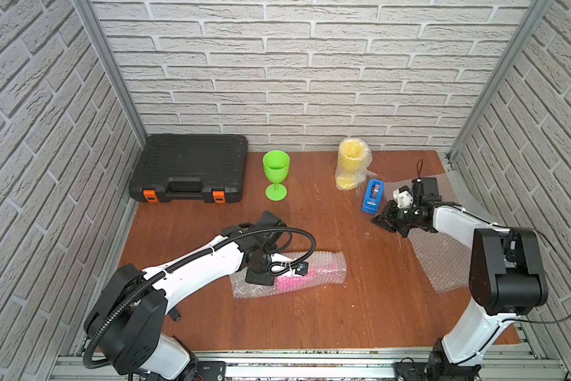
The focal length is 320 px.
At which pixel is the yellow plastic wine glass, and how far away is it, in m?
(352, 152), 1.053 m
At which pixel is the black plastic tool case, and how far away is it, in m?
(176, 166), 1.105 m
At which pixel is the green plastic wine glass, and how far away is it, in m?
(276, 163), 1.033 m
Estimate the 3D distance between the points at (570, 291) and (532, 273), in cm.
39.3
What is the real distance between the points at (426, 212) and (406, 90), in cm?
50.4
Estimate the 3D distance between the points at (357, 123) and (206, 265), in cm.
83.0
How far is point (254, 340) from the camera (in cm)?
81.3
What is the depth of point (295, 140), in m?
1.224
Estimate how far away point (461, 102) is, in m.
1.092
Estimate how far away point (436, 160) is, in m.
1.223
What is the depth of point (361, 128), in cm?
118.2
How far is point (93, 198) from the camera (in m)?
0.907
